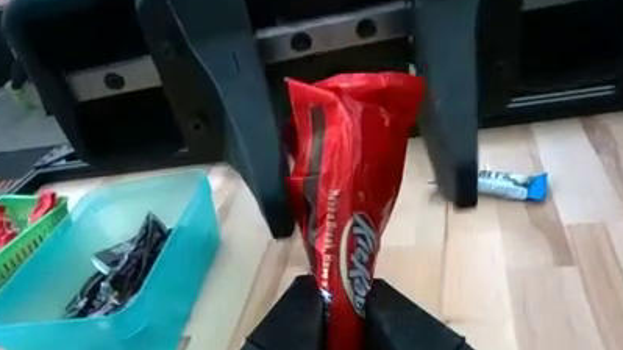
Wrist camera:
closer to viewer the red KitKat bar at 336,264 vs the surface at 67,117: red KitKat bar at 336,264
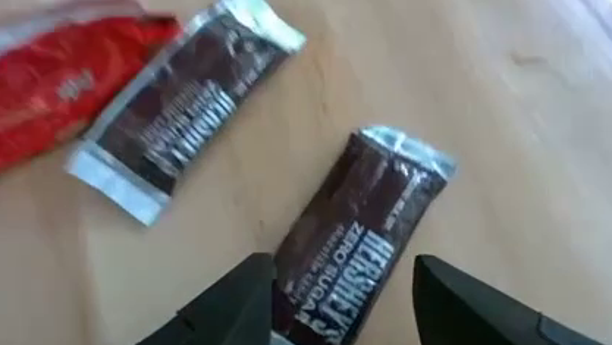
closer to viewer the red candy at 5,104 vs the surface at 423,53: red candy at 5,104
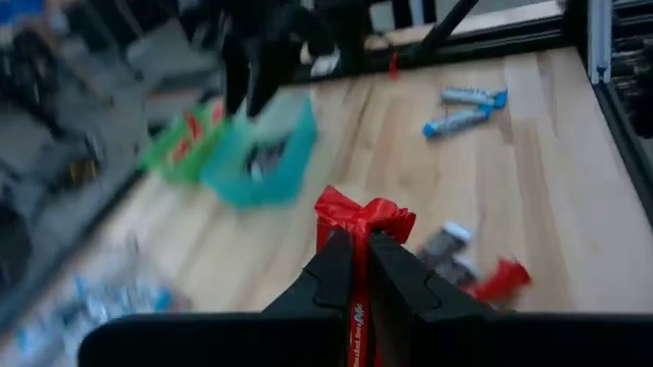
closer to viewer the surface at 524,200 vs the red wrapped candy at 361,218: red wrapped candy at 361,218
